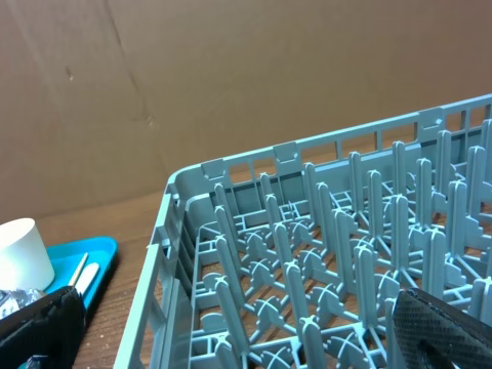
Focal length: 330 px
- what sideways move puts the gripper in line with the cup at pixel (x=14, y=261)? Use millimetres. Just the number. Use signs: + is right.
= -273
- how far forward along the gripper's pointing direction is the cup at pixel (x=14, y=261) relative to the finger tips
Use millimetres. Just the number.
= 250
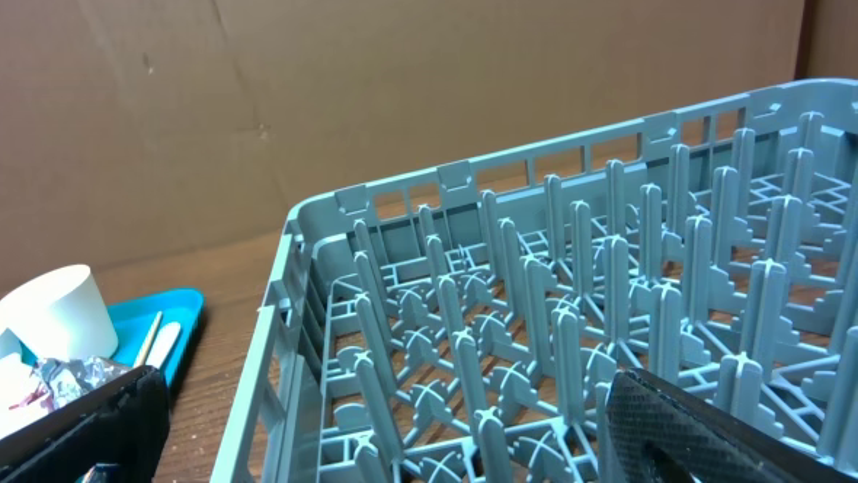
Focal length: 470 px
- what sideways move puts the gripper in line with the cup at pixel (x=51, y=310)? Use millimetres. Just the number. Count right as positive.
= -281
- how far forward along the gripper's pointing direction is the cup at pixel (x=51, y=310) relative to the finger tips
Use millimetres. Just the number.
= 247
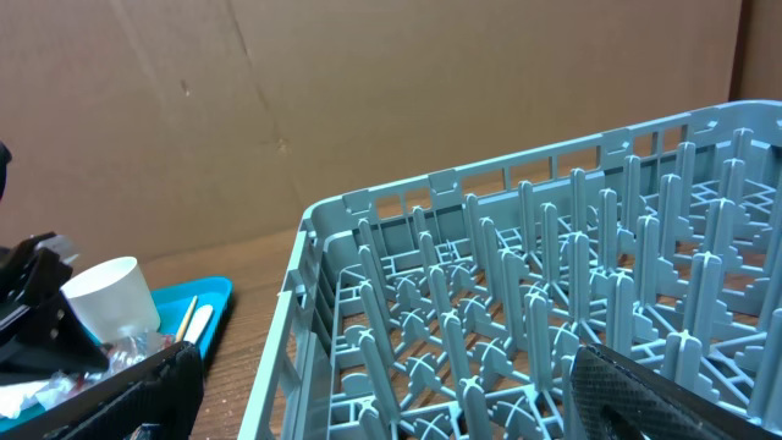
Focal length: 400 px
- what sideways move puts the gripper in line with the cup at pixel (x=106, y=293)? Use millimetres. Just the number. Positive means right.
= -280
- how far forward along the gripper's pointing direction is the cup at pixel (x=106, y=293) relative to the finger tips
Use millimetres. Just the number.
= 250
